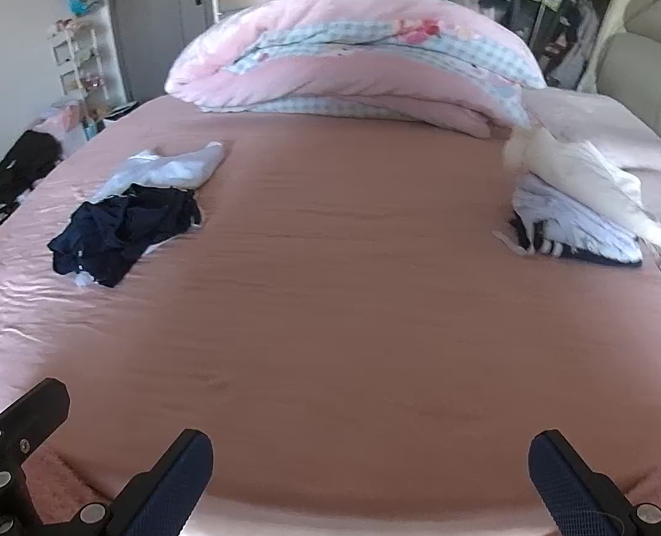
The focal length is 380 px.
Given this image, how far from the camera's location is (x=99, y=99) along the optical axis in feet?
7.320

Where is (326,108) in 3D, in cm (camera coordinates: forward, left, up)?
(95.2, 2.0, 42.5)

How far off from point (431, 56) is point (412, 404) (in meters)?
0.805

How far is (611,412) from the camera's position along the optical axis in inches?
11.96

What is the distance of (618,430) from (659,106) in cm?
113.6

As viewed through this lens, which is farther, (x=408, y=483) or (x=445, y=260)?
(x=445, y=260)

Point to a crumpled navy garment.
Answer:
(126, 233)

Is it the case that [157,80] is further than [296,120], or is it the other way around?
[157,80]

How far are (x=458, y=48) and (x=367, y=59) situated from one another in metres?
0.219

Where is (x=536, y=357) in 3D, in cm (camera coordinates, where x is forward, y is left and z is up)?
(37.0, -22.8, -9.5)

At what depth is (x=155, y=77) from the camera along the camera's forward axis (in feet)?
8.265

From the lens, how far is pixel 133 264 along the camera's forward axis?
1.805 ft

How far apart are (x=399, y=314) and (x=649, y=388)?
32.7 cm

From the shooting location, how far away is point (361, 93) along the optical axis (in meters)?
0.869

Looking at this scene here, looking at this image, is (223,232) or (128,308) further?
(223,232)

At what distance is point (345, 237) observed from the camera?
1.808ft

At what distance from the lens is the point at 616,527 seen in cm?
4.8

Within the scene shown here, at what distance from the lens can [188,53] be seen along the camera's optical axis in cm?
88.1
